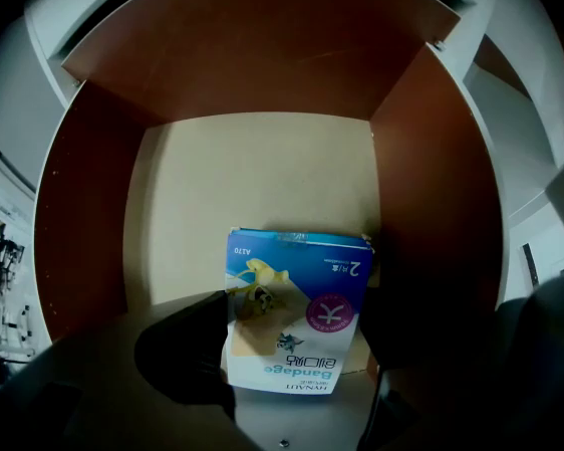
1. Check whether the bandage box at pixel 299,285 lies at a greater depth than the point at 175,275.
no
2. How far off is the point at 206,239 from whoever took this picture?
That's 13.2 centimetres.
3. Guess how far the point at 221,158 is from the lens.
13.5 centimetres.
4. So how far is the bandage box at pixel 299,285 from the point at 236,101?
It's about 16.9 centimetres.
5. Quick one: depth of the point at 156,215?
Close to 13.8 centimetres.
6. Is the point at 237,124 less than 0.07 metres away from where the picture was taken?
no
